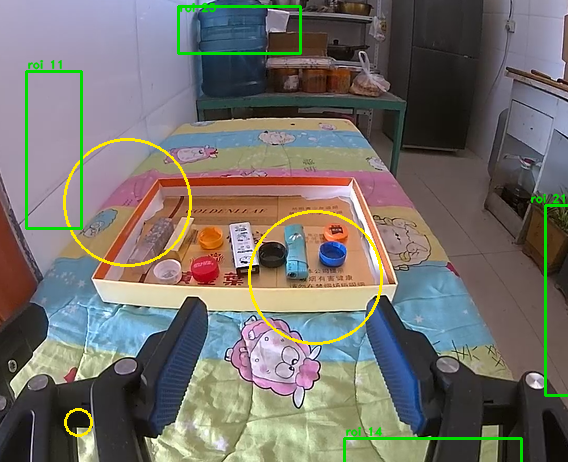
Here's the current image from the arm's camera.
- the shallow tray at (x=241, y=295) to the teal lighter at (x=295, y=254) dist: 89 mm
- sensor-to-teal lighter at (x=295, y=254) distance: 345 mm
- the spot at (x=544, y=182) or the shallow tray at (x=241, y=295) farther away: The spot at (x=544, y=182)
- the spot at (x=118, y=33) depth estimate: 461 mm
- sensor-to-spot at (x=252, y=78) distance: 1117 mm
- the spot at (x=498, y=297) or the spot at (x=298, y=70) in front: The spot at (x=498, y=297)
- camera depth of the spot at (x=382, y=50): 1979 mm
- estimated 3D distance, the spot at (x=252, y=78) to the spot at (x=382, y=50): 1408 mm
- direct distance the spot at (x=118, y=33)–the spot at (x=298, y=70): 803 mm
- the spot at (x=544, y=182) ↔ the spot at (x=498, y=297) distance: 570 mm
